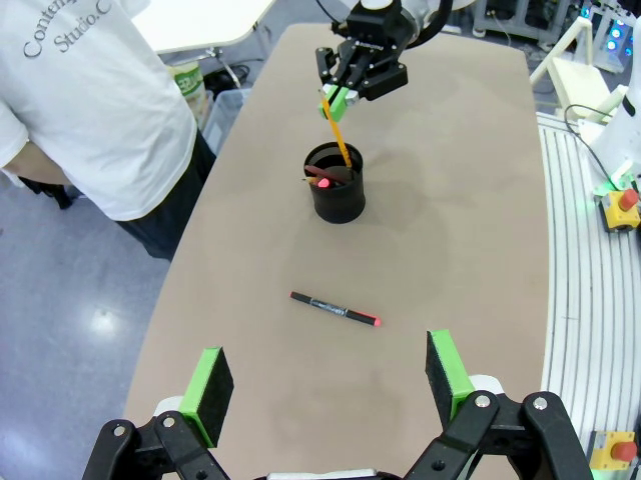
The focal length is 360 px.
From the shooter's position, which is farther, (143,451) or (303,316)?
(303,316)

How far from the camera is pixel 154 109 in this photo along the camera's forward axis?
0.665 metres

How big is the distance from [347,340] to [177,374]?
263mm

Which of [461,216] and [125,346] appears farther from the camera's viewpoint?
[125,346]

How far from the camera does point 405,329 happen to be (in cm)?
49.0

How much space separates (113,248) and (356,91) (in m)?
1.817

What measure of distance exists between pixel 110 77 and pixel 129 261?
4.570ft

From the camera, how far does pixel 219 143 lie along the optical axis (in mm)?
1870

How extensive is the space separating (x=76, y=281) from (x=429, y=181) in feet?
6.458

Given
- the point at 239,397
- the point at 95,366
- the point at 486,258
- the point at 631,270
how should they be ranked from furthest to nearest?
1. the point at 95,366
2. the point at 631,270
3. the point at 486,258
4. the point at 239,397

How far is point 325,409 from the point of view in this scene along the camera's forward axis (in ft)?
1.505

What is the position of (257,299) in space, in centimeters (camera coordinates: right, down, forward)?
(-9.6, 7.9, 53.7)

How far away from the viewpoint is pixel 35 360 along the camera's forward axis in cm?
157.3

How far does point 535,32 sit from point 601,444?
249.1cm

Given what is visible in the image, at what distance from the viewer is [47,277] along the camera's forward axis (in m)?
1.781

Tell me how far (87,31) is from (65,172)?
0.310 metres

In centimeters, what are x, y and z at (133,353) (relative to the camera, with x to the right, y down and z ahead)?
(-89.6, 50.6, 152.1)

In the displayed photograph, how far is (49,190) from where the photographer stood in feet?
5.776

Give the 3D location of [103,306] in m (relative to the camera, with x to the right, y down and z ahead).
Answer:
(-1.136, 0.309, 1.642)

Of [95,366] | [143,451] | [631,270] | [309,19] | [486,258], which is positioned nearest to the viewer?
[143,451]

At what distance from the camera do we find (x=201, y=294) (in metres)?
0.552

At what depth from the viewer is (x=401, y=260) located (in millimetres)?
533
